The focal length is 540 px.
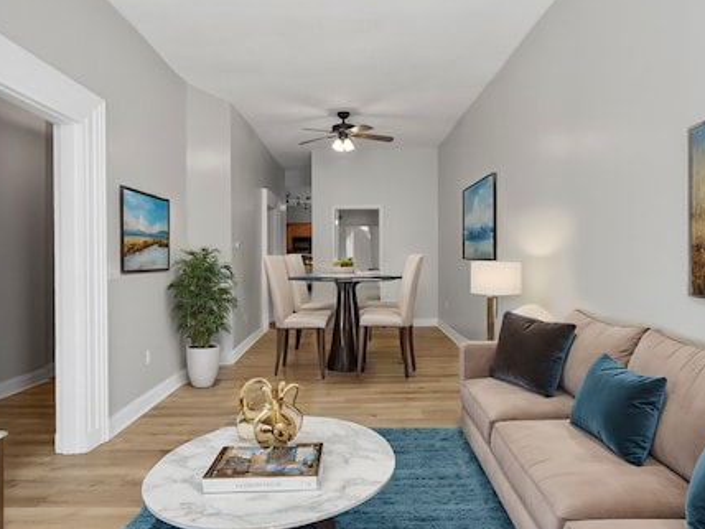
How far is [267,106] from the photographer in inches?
229

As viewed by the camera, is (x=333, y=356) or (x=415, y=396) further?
(x=333, y=356)

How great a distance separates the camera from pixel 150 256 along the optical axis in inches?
162

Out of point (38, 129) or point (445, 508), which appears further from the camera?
point (38, 129)

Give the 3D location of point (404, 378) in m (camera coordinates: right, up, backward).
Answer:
(0.48, -1.05, -4.97)

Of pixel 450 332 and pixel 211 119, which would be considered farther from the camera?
pixel 450 332

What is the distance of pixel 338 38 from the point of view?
3979 mm

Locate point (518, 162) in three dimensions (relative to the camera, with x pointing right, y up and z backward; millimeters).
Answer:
(1333, 824, -4299)

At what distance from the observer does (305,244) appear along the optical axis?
1271 cm

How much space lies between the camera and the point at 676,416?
1.82m

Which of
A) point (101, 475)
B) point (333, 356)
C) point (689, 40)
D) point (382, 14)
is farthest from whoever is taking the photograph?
point (333, 356)

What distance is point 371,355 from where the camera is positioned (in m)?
6.08

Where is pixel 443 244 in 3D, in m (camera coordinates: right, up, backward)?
(1.35, 0.30, -7.92)

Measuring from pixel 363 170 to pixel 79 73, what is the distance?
5.51m

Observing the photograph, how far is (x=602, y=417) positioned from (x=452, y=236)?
5331mm

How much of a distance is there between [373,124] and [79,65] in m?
4.09

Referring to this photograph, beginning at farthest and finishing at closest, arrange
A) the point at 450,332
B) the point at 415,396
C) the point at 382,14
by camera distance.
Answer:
the point at 450,332, the point at 415,396, the point at 382,14

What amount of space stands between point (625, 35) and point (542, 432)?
77.0 inches

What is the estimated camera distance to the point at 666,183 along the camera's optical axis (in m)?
2.35

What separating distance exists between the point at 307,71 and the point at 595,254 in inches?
117

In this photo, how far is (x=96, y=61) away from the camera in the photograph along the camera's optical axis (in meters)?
3.33

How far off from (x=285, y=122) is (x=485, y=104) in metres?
2.50

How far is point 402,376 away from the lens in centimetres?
504
